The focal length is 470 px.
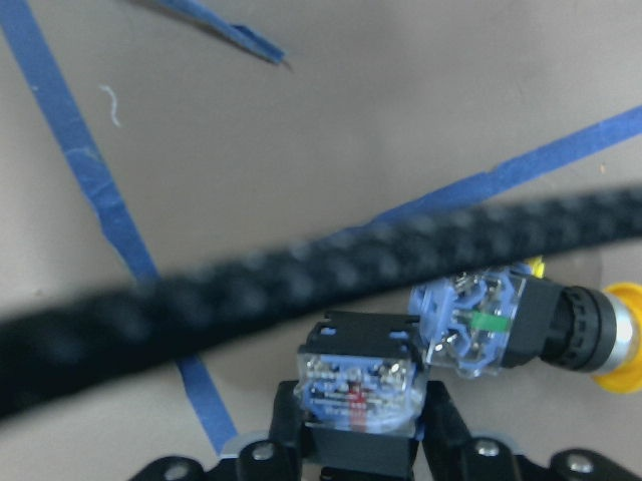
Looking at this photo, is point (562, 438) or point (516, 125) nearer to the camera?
point (516, 125)

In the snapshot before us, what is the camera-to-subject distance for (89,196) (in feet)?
0.47

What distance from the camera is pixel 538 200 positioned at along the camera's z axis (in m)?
0.17

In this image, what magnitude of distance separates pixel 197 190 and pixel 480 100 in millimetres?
101

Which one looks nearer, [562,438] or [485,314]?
[485,314]

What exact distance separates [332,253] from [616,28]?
0.13m

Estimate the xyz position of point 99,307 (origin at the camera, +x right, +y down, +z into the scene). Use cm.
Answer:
(-7.2, 2.1, 14.9)

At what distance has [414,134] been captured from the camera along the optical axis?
15.8 centimetres

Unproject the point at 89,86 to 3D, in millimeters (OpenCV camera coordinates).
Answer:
(-70, -47, 139)

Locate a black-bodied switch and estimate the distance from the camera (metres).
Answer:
(357, 386), 0.130 metres

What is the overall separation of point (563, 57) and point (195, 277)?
0.15 metres

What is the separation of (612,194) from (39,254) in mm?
201

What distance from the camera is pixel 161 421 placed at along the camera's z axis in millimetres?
161

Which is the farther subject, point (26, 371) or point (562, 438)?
point (562, 438)

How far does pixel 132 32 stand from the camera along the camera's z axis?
0.14 metres

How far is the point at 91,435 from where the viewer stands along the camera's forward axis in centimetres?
15.8

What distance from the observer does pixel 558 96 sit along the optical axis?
164 millimetres

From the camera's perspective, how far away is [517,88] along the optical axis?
0.529ft
